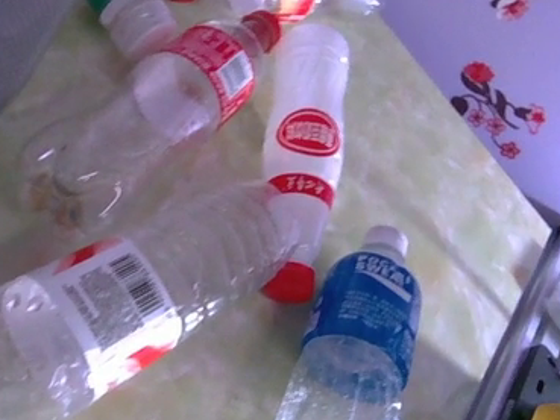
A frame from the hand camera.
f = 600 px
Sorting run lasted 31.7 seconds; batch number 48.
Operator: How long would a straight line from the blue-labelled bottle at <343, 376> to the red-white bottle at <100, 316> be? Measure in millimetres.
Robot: 151
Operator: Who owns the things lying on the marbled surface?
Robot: Can't tell from the photo
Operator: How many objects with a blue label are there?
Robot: One
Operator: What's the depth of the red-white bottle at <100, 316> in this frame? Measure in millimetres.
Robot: 238
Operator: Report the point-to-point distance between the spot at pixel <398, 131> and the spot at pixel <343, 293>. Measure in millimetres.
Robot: 252
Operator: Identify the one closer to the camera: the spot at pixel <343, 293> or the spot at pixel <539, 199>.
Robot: spot at pixel <343, 293>
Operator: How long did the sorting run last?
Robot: 31.7 seconds
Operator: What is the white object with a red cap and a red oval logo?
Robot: It is a white plastic bottle.
